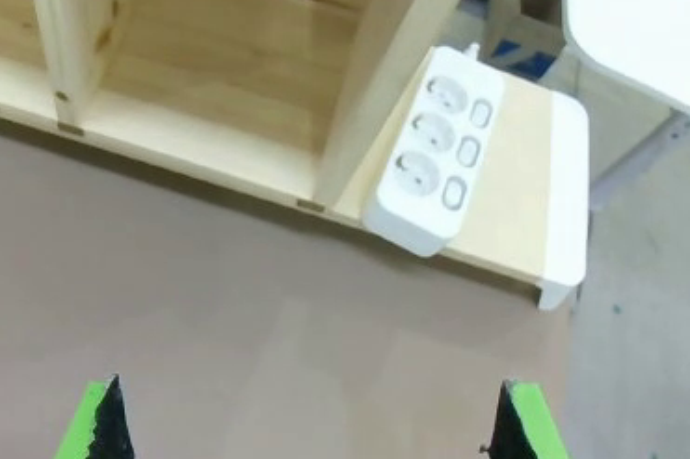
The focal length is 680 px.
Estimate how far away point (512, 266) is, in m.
0.527
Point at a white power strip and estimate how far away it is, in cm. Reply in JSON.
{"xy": [417, 209], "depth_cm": 48.3}
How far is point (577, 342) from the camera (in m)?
1.587
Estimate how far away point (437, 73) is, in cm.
55.1
